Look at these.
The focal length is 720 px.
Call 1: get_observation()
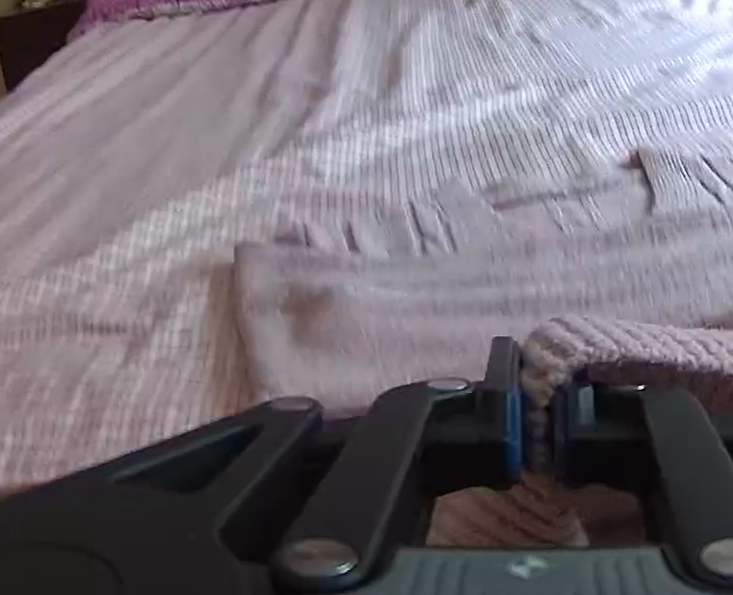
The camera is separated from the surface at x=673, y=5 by 104 centimeters.
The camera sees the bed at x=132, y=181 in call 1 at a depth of 68 centimeters.
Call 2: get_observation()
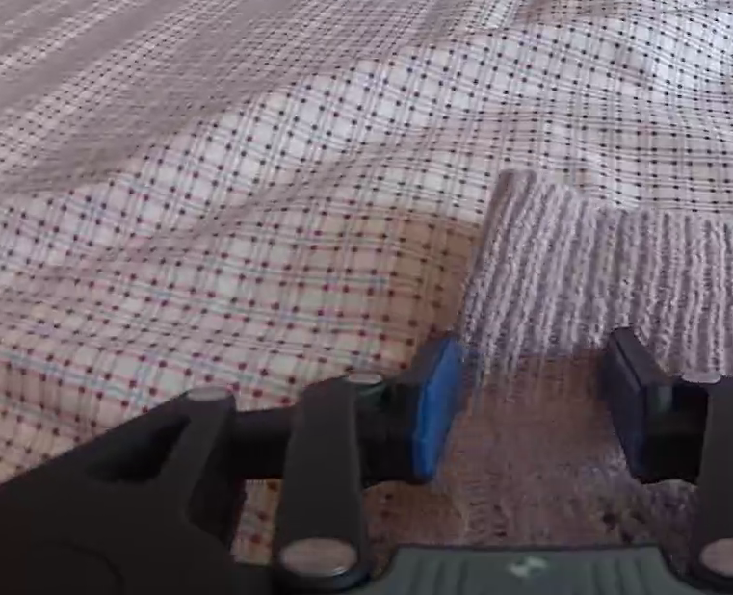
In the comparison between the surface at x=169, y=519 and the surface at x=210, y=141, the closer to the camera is the surface at x=169, y=519.
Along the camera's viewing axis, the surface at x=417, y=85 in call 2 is 26 centimeters out.
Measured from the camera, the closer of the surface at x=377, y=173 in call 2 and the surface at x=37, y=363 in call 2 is the surface at x=37, y=363 in call 2.
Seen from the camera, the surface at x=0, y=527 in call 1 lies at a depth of 7 centimeters.
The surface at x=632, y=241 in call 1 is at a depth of 43 centimeters.
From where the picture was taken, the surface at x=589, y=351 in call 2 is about 15 centimeters away.
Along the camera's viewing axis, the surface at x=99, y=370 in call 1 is 41 centimeters out.
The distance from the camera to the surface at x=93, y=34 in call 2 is 35 centimeters.
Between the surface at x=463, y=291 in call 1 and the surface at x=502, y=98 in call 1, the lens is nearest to the surface at x=463, y=291 in call 1.
